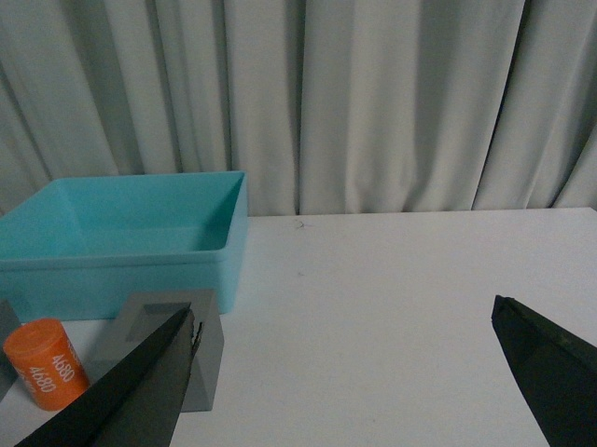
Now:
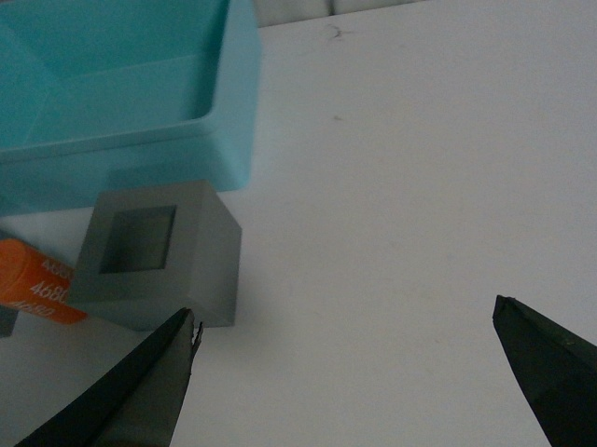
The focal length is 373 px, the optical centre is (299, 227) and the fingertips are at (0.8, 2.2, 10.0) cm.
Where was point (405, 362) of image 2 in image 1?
[349, 435]
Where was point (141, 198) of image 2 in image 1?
[164, 297]
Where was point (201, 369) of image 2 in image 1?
[179, 441]
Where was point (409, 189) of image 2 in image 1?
[350, 319]
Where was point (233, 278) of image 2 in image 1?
[216, 373]
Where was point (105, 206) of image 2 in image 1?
[136, 299]
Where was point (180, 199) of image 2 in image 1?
[194, 299]
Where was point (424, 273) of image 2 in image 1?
[362, 373]
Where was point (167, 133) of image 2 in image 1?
[190, 258]
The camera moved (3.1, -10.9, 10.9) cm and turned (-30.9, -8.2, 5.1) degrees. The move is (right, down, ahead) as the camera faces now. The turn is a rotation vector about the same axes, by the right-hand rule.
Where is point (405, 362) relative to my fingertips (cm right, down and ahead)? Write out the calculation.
In image 1: (349, 435)
Lens distortion: small
With the camera's turn undone = (349, 435) rotated by (30.9, 8.2, -5.1) degrees = (404, 211)
Shift in y = 211 − 362 = -151 px
Pixels from centre = 211 − 227 = -16 px
Depth = (focal length × move down − pixels from centre × move ahead) / shift = (373 × (-10.9) − (-16) × 10.9) / (-151) = (-4065.7 − (-174.4)) / (-151) = -3891.3 / (-151) = 25.8 cm
Right of the camera = (x − centre x) × depth / focal length = (405 − 299) × 25.8 / 373 = 7.3 cm
Down from the camera = (y − centre y) × depth / focal length = (362 − 227) × 25.8 / 373 = 9.3 cm
Offset = (right, down, depth) − fingertips = (7.3, 9.3, 25.8) − (0.8, 2.2, 10.0) = (6.5, 7.1, 15.8) cm
If I closed now, would that point be between the fingertips? no
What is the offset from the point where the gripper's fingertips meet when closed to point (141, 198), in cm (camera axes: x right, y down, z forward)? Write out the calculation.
In image 1: (164, 297)
Lens distortion: small
With the camera's turn undone = (164, 297) rotated by (30.9, 8.2, -5.1) degrees = (216, 100)
Shift in y = 100 − 198 = -98 px
Pixels from centre = 100 − 227 = -127 px
Depth = (focal length × move down − pixels from centre × move ahead) / shift = (373 × (-10.9) − (-127) × 10.9) / (-98) = (-4065.7 − (-1384.3)) / (-98) = -2681.4 / (-98) = 27.4 cm
Right of the camera = (x − centre x) × depth / focal length = (141 − 299) × 27.4 / 373 = -11.6 cm
Down from the camera = (y − centre y) × depth / focal length = (198 − 227) × 27.4 / 373 = -2.1 cm
Offset = (right, down, depth) − fingertips = (-11.6, -2.1, 27.4) − (0.8, 2.2, 10.0) = (-12.4, -4.3, 17.4) cm
If I closed now, would that point be between the fingertips? no
